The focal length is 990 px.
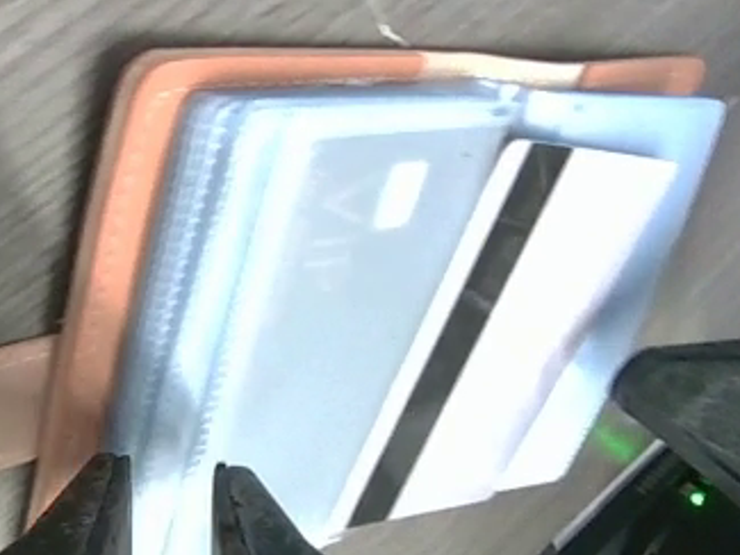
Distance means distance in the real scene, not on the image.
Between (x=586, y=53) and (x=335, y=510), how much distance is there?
9.9 cm

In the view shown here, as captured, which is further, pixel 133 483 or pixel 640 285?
pixel 640 285

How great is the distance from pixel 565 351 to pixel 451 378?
3.8 cm

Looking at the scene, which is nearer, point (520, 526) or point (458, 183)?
point (458, 183)

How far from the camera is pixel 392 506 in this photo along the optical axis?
206mm

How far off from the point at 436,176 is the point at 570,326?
71 mm

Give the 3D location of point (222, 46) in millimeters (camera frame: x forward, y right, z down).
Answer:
(128, -19, -30)

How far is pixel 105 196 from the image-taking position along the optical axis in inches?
4.83

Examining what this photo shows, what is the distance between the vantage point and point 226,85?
0.13m

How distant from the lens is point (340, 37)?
0.15m

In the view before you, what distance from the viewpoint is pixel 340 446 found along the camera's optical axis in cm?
18.1

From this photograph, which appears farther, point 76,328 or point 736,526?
point 736,526

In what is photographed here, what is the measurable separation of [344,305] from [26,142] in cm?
6.2

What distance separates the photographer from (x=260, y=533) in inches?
4.15

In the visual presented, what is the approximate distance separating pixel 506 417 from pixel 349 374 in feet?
0.20

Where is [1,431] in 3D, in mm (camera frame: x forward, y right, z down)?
(130, -51, 21)

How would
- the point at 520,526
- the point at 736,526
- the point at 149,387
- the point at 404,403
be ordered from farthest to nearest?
the point at 736,526 > the point at 520,526 > the point at 404,403 > the point at 149,387

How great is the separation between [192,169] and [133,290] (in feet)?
0.06

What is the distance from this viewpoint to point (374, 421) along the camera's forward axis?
0.602 ft

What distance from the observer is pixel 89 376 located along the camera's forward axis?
13.4 cm

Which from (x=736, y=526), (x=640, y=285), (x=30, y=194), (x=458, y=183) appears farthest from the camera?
(x=736, y=526)

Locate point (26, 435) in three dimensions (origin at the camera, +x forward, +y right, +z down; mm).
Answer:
(134, -49, 23)

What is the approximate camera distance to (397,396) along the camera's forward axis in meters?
0.18
